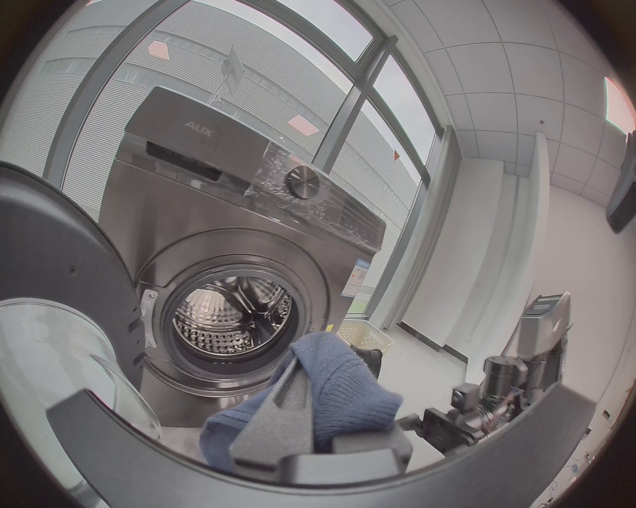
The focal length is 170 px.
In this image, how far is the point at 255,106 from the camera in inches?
30.45

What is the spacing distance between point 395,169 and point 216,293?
1.850 metres

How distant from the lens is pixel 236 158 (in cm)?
21.9

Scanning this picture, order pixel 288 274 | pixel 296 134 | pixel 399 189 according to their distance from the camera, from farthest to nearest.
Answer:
pixel 399 189 → pixel 296 134 → pixel 288 274

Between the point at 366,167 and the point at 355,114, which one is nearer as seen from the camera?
the point at 355,114

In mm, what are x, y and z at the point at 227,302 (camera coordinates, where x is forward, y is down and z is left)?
(585, 181, 337)

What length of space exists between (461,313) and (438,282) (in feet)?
1.799

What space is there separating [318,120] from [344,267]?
1.133 meters

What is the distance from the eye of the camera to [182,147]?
170mm

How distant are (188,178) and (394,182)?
6.130ft

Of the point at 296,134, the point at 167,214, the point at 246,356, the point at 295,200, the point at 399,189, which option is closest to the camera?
the point at 167,214

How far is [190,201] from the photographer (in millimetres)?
210

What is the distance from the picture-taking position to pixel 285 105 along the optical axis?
85.9 centimetres

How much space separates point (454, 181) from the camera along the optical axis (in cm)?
206.9

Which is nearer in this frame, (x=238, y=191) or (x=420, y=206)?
(x=238, y=191)

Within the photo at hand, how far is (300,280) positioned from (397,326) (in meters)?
2.538

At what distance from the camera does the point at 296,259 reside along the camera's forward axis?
349 mm

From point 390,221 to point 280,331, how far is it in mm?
1718

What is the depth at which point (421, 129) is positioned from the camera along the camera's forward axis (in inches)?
63.58

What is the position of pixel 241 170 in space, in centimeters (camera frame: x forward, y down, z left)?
(22.7, -12.4, 11.3)

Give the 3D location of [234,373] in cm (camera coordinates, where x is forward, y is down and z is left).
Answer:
(35.6, 30.5, 21.2)

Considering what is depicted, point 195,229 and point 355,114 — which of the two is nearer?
point 195,229

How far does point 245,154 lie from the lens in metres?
0.225
